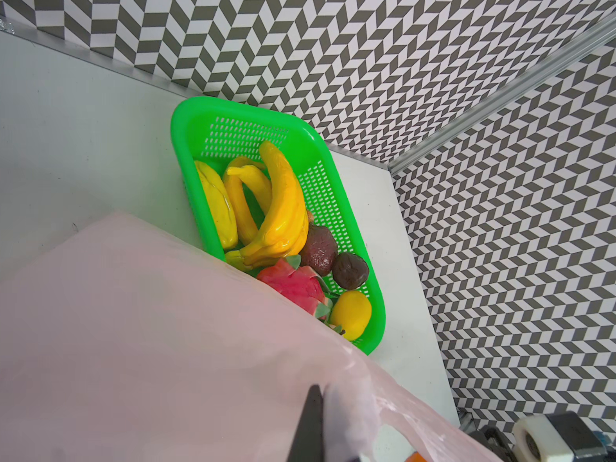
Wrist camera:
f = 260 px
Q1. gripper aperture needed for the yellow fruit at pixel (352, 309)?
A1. 5.4 cm

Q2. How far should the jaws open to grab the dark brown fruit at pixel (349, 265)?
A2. 5.7 cm

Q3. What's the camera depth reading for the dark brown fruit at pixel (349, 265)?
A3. 41.7 cm

